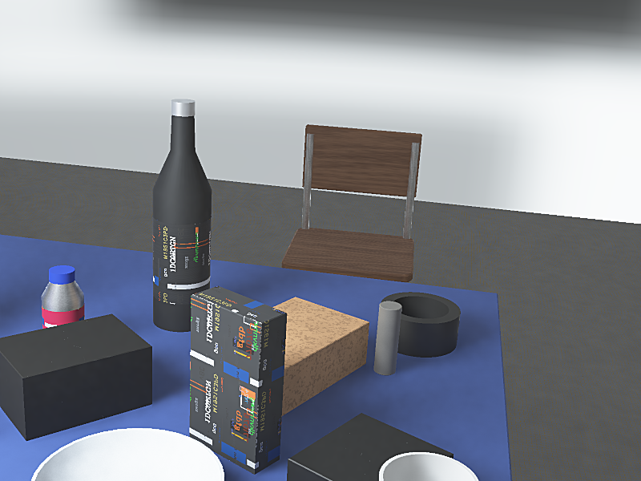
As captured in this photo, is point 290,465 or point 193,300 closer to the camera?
point 290,465

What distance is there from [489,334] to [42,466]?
0.64 metres

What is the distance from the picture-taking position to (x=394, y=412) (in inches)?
37.26

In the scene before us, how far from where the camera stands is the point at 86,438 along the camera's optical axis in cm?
79.5

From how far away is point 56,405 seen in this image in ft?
2.81

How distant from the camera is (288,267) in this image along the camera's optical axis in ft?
9.10

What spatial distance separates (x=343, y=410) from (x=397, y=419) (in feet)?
0.20

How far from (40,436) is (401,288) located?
0.63m

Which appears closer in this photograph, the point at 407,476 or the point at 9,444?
the point at 407,476

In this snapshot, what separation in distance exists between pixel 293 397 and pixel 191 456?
168mm

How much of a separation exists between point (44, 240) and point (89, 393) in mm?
610

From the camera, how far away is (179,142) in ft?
3.45

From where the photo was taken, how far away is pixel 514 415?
282.8cm

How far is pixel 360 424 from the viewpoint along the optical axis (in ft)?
2.67

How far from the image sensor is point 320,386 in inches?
38.45

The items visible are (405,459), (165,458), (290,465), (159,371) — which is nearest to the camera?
(405,459)

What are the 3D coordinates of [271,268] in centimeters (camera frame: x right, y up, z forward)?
(-8.0, -4.5, 136.1)

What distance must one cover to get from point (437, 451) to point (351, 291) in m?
0.53

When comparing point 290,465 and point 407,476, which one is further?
point 290,465

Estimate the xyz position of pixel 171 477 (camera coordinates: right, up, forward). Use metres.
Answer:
(-0.140, -0.223, 0.790)

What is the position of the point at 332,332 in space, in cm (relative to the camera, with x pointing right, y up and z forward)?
(1.5, -11.0, 100.1)

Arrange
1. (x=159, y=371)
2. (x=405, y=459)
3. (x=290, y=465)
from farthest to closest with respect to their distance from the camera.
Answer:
(x=159, y=371) > (x=290, y=465) > (x=405, y=459)

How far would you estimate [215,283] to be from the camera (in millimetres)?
1283
